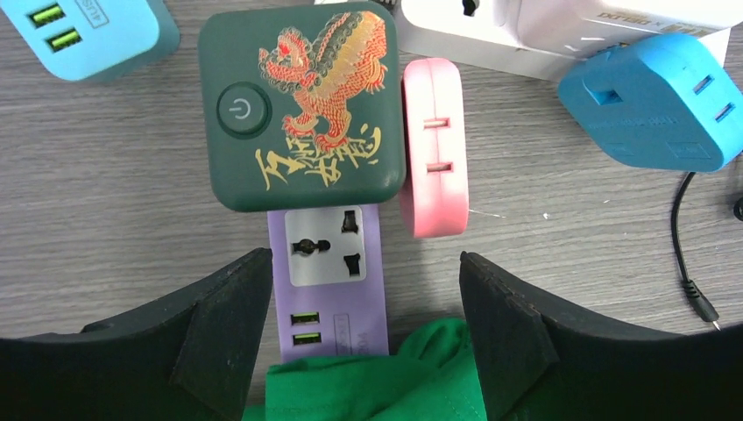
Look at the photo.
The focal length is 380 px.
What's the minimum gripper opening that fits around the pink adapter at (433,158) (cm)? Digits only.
1.7
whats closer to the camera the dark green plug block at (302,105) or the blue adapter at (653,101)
dark green plug block
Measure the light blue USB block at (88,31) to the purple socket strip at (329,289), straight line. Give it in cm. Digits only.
14.4
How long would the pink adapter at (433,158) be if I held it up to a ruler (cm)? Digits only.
5.4
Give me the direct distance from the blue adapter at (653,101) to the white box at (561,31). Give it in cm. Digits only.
4.3
